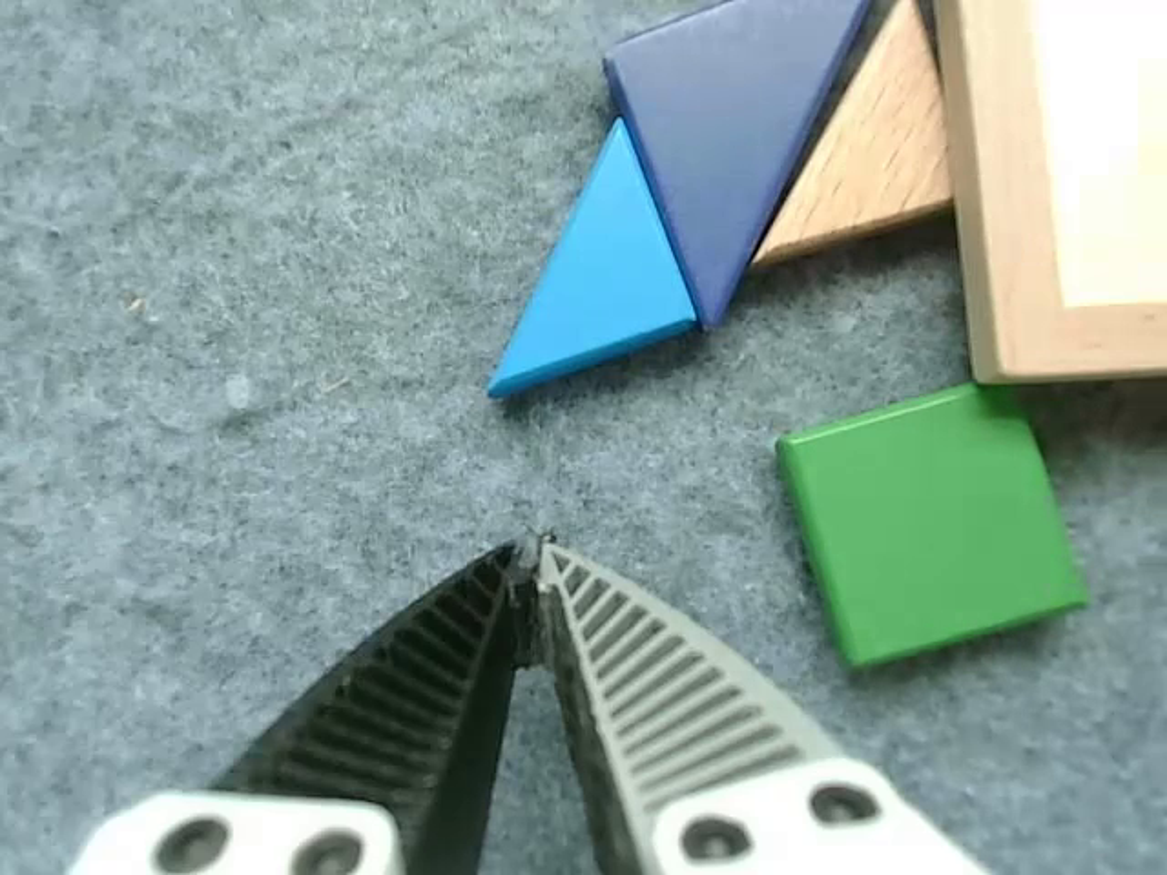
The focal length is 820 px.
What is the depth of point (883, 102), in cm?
12.3
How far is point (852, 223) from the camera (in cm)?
12.3
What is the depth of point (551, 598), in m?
0.11
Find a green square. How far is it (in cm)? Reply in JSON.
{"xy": [930, 518], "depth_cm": 11.8}
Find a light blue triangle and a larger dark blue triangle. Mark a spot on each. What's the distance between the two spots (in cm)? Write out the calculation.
Light blue triangle: at (604, 276), depth ≈ 12.6 cm
Larger dark blue triangle: at (748, 108), depth ≈ 12.4 cm
Difference in the image plane ≈ 3.3 cm
Depth difference = 12.6 - 12.4 = 0.2 cm
Distance = √(difference in the image plane² + depth difference²) = √(3.3² + 0.2²) = 3.3 cm
